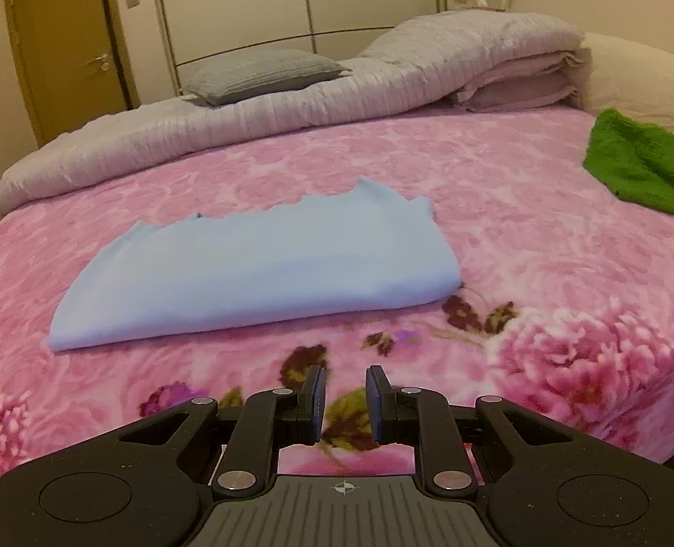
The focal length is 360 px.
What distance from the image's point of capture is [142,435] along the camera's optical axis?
2.71 inches

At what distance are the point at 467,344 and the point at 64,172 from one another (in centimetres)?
105.1

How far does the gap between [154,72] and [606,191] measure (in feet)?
6.716

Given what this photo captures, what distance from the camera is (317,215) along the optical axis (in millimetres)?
456

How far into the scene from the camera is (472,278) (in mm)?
343

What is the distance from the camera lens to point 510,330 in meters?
0.280

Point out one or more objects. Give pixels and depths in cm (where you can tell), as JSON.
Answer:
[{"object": "green cloth", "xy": [655, 172]}, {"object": "blue garment", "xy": [266, 271], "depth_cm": 35.9}, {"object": "door", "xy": [70, 44], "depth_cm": 131.6}]

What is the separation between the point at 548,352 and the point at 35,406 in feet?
1.594

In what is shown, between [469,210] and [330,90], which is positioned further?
[330,90]

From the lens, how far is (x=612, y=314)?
10.60 inches

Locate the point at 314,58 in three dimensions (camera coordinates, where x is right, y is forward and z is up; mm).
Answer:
(-65, 924, 614)

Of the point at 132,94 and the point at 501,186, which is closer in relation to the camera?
the point at 501,186

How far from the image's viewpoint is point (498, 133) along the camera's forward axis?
28.07 inches

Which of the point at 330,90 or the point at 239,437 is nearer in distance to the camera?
the point at 239,437

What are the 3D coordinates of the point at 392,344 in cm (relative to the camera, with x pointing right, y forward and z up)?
(4.4, 28.9, -5.6)

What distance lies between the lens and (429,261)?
33.6cm

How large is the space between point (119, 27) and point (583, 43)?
2.095m

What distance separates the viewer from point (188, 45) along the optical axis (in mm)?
1588
